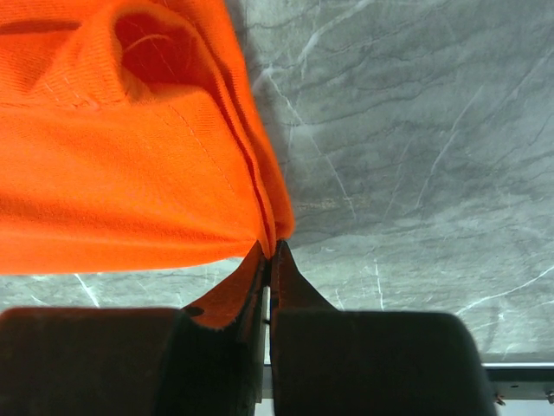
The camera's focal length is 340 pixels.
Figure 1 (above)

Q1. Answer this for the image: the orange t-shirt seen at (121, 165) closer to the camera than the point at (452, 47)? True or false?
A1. False.

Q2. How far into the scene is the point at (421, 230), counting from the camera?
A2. It's roughly 5.5 inches from the lens.

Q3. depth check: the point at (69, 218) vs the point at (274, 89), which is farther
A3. It's the point at (69, 218).

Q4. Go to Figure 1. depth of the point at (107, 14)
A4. Approximately 3.0 inches.

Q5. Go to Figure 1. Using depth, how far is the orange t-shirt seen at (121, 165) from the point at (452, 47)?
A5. Close to 4.0 inches.

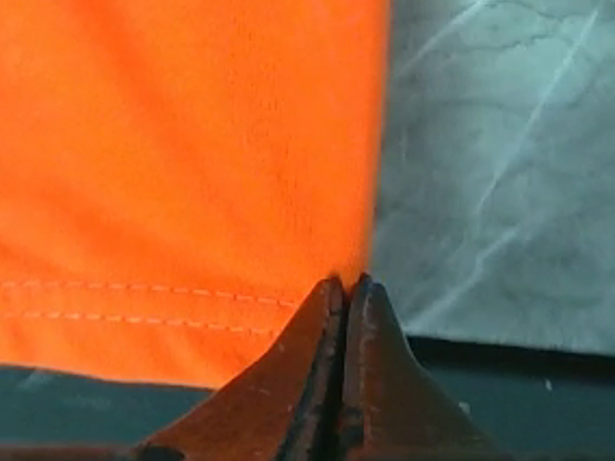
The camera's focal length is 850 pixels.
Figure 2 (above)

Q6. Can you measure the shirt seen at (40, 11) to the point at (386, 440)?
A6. That's roughly 4.0 inches.

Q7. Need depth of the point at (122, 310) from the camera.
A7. Roughly 6.9 inches from the viewpoint.

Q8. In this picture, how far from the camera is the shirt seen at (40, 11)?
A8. It's about 5.9 inches away.

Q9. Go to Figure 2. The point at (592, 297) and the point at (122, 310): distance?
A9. Approximately 3.7 inches.

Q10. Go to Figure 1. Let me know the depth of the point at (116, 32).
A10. It's about 3.1 inches away.

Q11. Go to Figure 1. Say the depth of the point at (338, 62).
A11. It's 3.4 inches away.

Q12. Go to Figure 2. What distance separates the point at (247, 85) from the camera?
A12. It's 5.8 inches away.

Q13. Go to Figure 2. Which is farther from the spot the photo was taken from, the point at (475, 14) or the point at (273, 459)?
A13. The point at (475, 14) lies farther out.

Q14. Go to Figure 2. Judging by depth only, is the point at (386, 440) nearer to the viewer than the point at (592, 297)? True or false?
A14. True.

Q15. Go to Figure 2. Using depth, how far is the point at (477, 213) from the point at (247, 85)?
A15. I'd say 1.9 inches.

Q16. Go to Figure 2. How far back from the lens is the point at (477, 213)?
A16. Approximately 6.2 inches.

